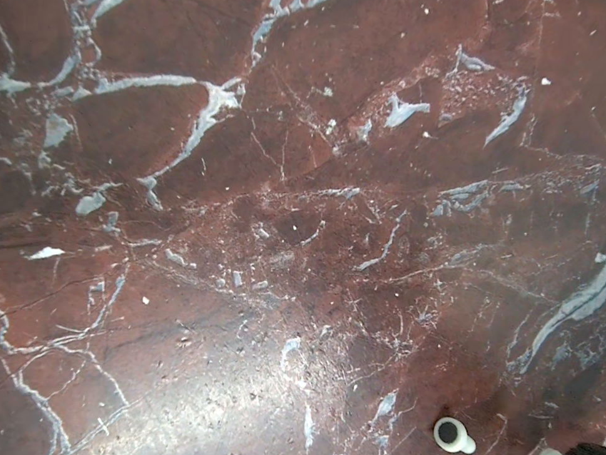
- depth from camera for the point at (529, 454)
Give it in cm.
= 27.4
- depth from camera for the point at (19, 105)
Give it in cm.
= 15.7
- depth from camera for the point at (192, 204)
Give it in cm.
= 18.8
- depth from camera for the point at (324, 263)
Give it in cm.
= 21.6
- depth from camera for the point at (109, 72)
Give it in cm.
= 17.0
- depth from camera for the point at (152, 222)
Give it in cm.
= 18.1
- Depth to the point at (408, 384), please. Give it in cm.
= 23.9
